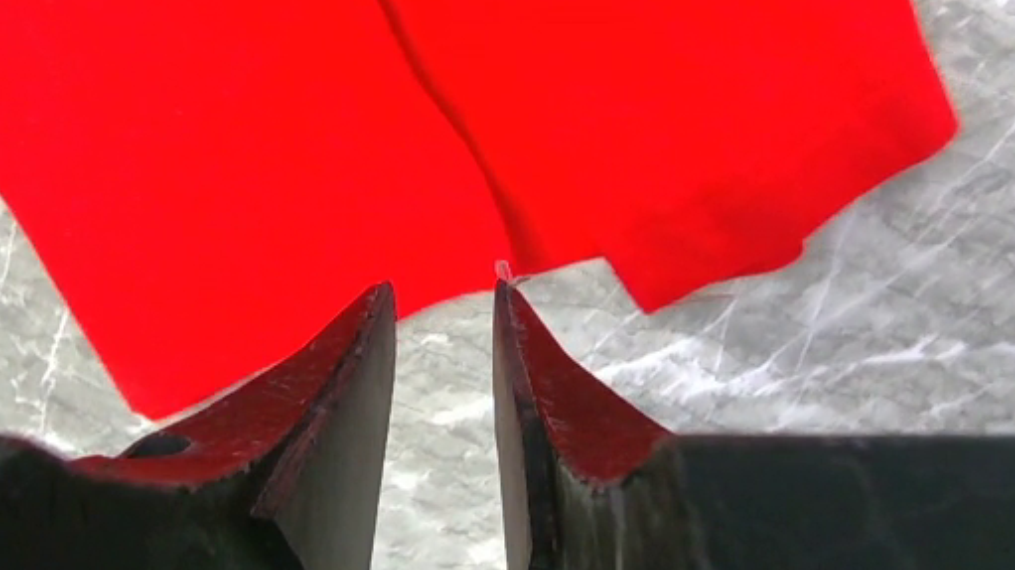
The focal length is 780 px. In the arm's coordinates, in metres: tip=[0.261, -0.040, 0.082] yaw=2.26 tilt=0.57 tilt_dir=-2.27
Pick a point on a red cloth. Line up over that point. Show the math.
Red cloth: at (434, 12)
Where the gripper would land: (482, 196)
Offset right in the image ≈ -0.013 m
Offset up in the image ≈ 0.049 m
Image right, in the arm's axes = (cos(yaw), sin(yaw)) = (cos(2.26), sin(2.26)) = (-0.636, 0.772)
Image up, in the arm's axes = (-sin(yaw), cos(yaw)) = (-0.772, -0.636)
Move = offset right × image right + offset up × image up = -0.013 × (-0.636, 0.772) + 0.049 × (-0.772, -0.636) = (-0.030, -0.041) m
Target = tip + move = (0.261, -0.040) + (-0.030, -0.041) = (0.231, -0.081) m
Length of the move = √((-0.030)² + (-0.041)²) = 0.051 m
Lined up before moving (within 0.02 m)? 0.051 ≥ 0.02, so no
